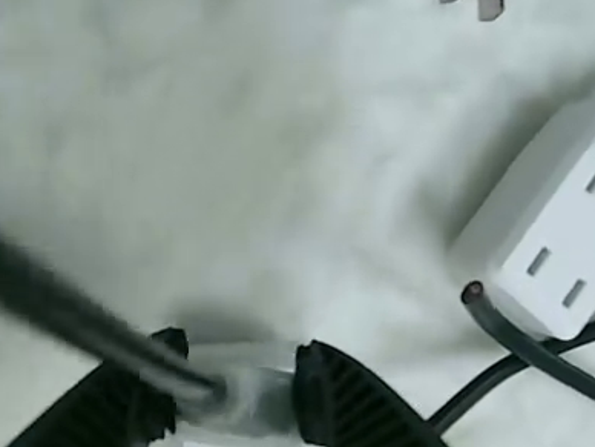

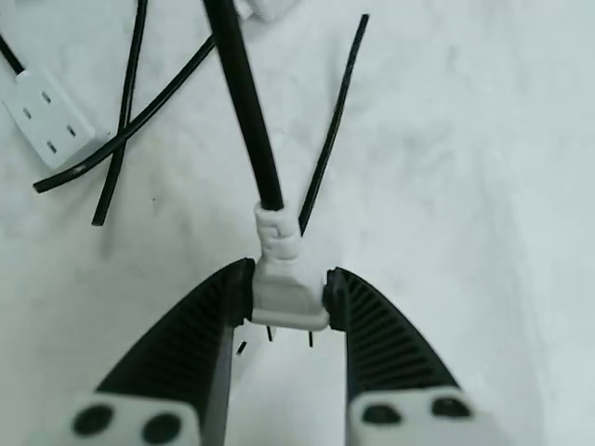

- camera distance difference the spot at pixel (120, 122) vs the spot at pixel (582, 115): 32 millimeters
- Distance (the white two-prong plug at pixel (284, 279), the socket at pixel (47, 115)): 158 millimeters
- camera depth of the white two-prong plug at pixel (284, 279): 124 millimeters
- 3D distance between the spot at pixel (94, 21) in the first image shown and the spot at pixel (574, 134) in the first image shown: 113 millimeters
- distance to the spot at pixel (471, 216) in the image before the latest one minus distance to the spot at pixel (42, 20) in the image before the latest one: 27 millimeters
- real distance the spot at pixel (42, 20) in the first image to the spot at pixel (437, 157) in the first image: 96 millimeters
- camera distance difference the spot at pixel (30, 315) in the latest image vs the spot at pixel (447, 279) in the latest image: 35 millimeters
